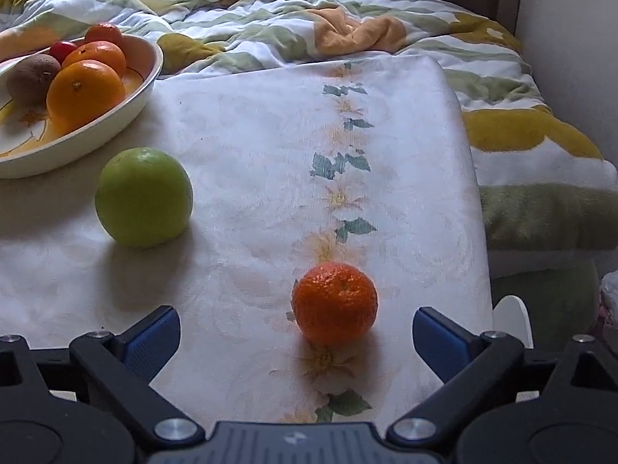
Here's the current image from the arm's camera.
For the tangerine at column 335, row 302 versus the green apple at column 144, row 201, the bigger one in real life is the green apple.
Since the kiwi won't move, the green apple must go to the left in the image to meet it.
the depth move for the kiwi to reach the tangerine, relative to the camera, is closer
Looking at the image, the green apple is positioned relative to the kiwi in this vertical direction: down.
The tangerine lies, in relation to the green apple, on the right side of it in the image.
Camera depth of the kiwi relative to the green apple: farther.
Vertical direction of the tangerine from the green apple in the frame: down
